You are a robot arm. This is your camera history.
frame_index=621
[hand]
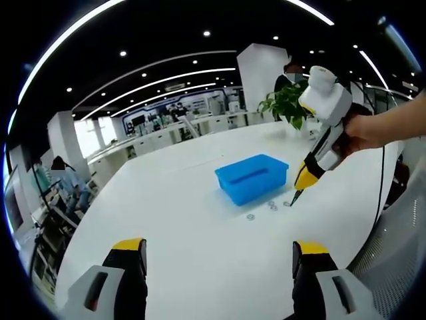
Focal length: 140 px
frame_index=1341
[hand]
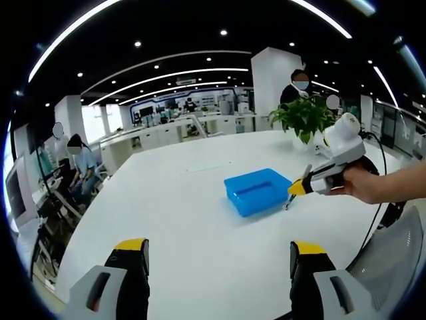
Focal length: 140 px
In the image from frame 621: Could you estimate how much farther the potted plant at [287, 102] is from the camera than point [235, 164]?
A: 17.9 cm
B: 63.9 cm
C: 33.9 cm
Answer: A
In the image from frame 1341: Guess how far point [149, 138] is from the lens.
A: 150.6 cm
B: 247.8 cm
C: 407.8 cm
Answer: B
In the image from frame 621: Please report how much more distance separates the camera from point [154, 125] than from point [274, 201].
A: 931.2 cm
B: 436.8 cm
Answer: B
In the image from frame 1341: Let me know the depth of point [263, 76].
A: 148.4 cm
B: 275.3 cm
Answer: B
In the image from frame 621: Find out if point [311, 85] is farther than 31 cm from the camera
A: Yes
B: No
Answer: B
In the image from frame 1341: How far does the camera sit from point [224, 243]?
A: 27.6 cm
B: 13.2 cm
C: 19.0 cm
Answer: A
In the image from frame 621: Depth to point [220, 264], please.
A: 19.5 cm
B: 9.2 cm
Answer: A
